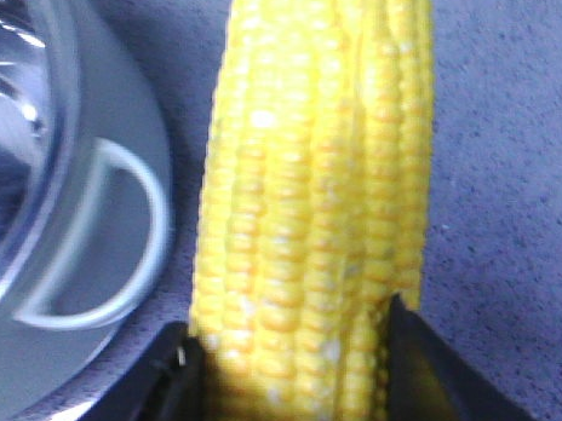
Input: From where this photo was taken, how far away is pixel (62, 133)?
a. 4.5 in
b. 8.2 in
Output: b
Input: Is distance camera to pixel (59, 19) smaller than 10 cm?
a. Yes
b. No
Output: b
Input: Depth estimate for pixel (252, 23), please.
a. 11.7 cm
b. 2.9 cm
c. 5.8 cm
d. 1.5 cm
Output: a
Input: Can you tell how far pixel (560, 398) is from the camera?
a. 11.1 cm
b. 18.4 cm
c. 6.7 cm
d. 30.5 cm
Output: d
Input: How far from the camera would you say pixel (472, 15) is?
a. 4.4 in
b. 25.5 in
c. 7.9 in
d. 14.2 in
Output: d
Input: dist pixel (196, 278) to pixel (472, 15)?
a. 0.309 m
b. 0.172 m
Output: a
